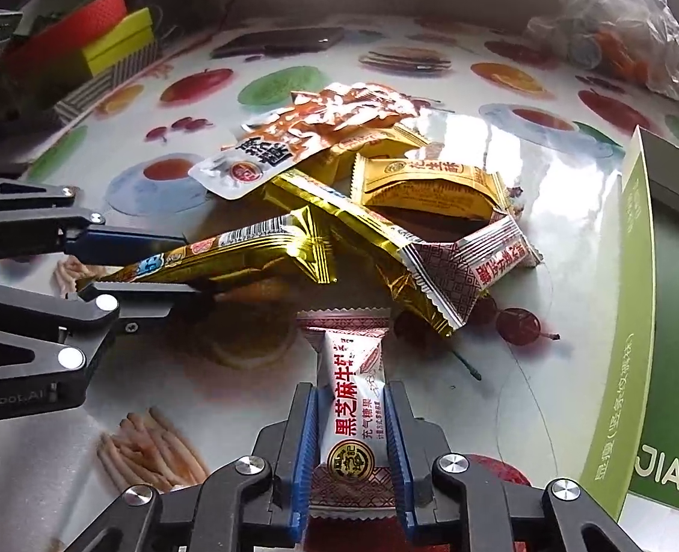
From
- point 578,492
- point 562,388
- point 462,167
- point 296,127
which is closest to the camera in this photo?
point 578,492

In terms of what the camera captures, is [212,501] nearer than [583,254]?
Yes

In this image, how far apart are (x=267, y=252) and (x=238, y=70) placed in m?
0.320

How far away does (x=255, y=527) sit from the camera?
2.40 inches

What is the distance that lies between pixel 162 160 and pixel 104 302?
0.185 metres

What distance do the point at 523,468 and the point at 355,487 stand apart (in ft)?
0.203

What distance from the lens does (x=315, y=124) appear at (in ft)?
0.662

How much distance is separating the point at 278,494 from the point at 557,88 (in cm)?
39.6

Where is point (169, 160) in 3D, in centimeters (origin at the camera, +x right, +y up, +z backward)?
(-12.7, 8.8, -24.8)

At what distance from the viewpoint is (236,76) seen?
1.130ft

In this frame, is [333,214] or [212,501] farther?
[333,214]

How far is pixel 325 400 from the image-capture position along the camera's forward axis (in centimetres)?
10.9

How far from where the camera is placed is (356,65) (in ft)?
1.068

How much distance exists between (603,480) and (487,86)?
312mm

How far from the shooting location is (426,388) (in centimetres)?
12.9

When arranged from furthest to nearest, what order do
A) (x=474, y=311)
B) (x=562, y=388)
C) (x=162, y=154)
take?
1. (x=162, y=154)
2. (x=474, y=311)
3. (x=562, y=388)

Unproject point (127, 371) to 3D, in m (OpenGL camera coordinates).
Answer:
(-0.098, -0.043, -0.146)

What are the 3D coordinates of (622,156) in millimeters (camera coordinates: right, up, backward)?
(216, 96, -212)

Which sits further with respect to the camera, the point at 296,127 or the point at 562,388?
the point at 296,127

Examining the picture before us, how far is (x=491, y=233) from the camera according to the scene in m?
0.135

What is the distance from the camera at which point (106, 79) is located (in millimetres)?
419

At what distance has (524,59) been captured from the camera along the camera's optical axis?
33.8 cm

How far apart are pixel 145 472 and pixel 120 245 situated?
9.6cm
